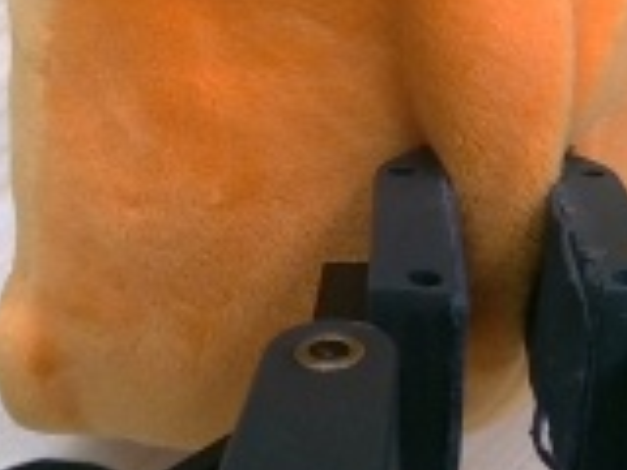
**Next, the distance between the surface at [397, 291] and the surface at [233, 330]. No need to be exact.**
Roughly 3 centimetres in a straight line.

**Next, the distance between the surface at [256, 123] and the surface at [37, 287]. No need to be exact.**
Roughly 3 centimetres in a straight line.

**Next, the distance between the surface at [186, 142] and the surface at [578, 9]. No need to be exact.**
Roughly 5 centimetres in a straight line.

